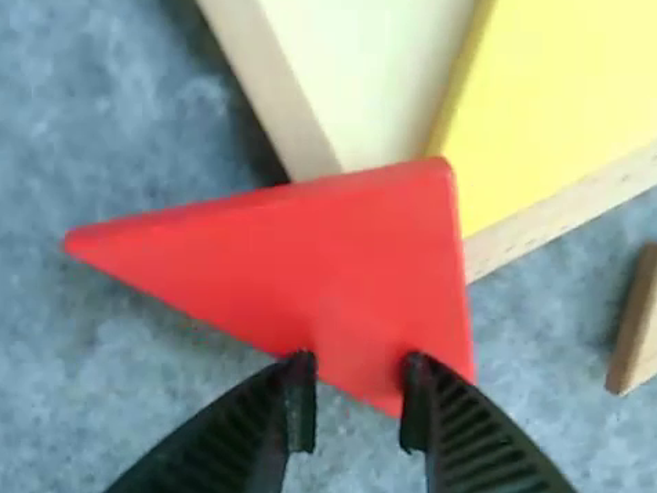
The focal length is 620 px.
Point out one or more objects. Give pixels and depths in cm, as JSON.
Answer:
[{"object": "red triangle", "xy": [315, 268], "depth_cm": 11.0}]

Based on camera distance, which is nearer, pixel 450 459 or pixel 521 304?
pixel 450 459

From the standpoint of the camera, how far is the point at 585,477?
14.6 centimetres

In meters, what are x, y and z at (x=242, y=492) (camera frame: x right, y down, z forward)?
(-0.012, 0.034, 0.087)

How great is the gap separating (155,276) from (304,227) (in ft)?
0.09

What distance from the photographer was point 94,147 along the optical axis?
0.396 ft

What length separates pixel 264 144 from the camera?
124 mm

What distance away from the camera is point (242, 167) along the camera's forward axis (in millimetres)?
124

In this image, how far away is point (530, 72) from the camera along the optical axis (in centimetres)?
11.7

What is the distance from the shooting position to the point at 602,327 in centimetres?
14.0

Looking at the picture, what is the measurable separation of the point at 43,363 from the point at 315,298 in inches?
2.26

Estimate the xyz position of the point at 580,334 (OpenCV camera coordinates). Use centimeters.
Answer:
(5.7, 2.0, 14.0)

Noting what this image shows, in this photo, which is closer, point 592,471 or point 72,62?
point 72,62

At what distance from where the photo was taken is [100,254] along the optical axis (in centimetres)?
10.7

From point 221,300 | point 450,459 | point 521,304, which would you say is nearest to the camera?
point 450,459

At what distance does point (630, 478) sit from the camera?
0.484 ft

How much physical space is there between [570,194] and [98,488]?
11.5cm
